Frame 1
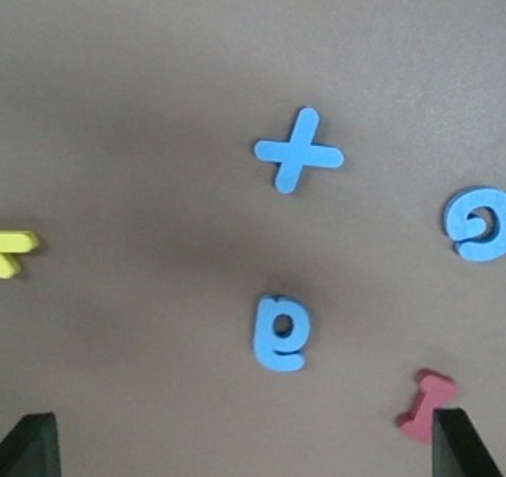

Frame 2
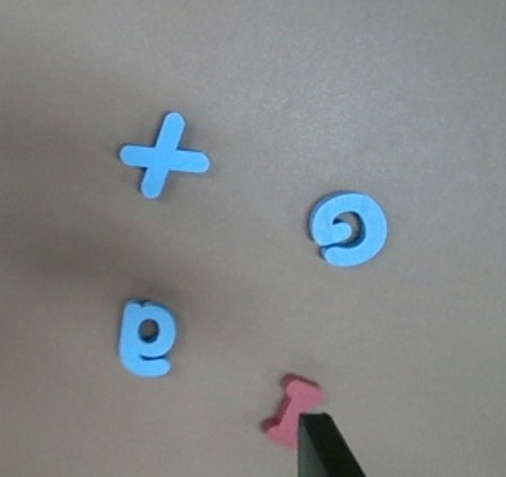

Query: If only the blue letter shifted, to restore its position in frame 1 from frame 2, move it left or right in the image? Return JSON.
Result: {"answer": "right"}
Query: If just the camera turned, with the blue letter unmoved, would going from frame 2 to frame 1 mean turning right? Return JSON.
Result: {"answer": "no"}
